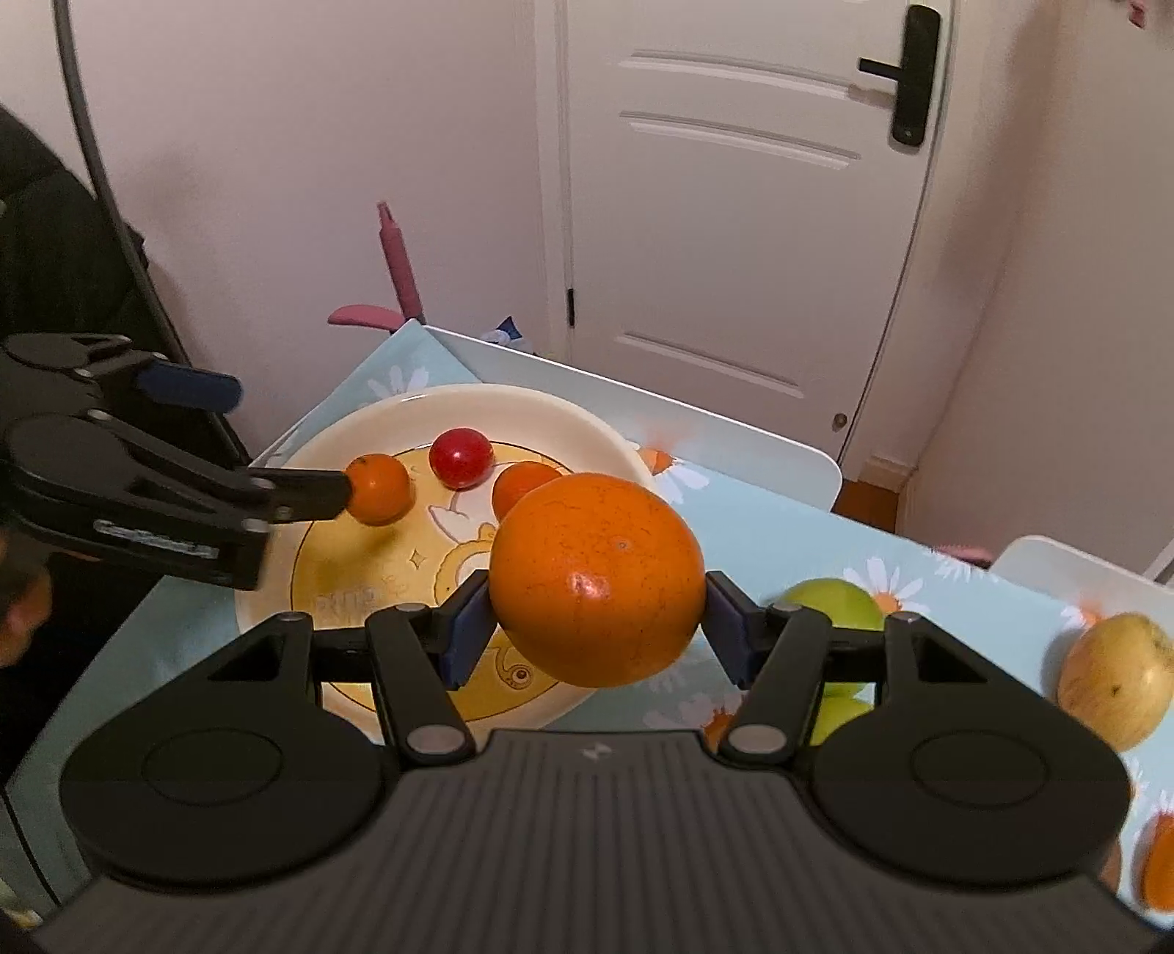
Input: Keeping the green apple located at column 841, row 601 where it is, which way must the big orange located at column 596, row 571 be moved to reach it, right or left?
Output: right
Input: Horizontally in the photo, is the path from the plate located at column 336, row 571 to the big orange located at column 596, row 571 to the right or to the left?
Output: right
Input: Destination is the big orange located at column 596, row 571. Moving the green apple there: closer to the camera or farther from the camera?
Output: closer
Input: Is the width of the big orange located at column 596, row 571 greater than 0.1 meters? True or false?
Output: false
